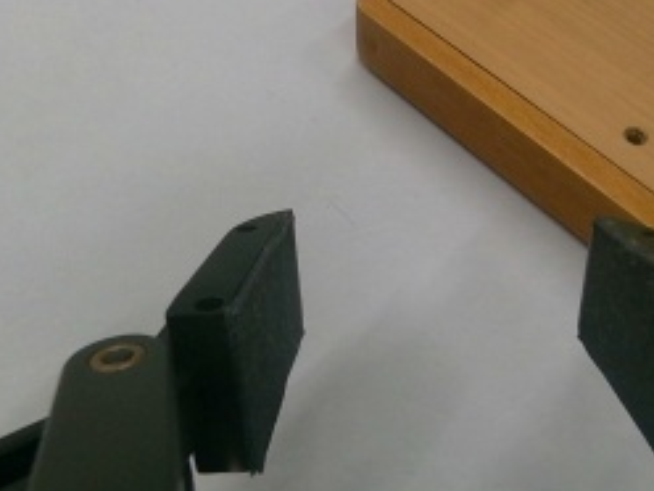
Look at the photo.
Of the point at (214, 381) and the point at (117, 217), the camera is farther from the point at (117, 217).
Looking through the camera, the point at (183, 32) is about 19 centimeters away.
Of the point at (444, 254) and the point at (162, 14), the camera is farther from the point at (162, 14).
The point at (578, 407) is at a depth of 12 centimeters.
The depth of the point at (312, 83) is 18 centimeters.
